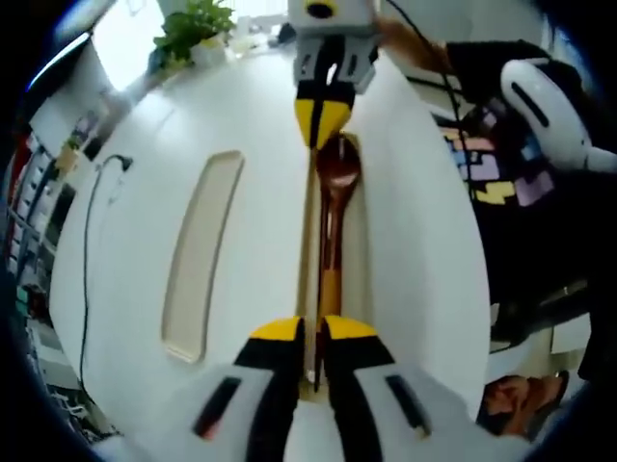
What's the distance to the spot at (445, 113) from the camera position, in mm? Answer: 356 mm
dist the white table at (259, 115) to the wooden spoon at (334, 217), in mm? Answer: 218 mm
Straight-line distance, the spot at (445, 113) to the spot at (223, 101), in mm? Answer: 508 mm
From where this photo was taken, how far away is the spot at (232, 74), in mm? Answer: 410 mm
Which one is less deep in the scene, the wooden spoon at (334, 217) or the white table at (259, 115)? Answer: The wooden spoon
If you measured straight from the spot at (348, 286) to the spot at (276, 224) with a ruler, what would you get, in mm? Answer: 83 mm
